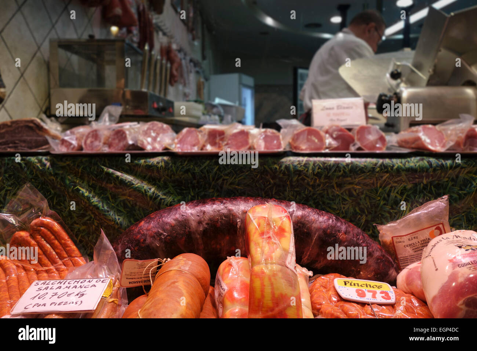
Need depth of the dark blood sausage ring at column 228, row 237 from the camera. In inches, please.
30.4 in
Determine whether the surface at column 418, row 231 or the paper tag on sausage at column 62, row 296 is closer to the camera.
The paper tag on sausage at column 62, row 296
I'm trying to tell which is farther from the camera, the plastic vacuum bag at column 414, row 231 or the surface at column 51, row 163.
The surface at column 51, row 163
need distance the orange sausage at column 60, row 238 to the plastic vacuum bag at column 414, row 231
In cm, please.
61.0 cm
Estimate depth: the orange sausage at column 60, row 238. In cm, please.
73.9 cm
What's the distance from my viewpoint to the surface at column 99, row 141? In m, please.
0.992 m
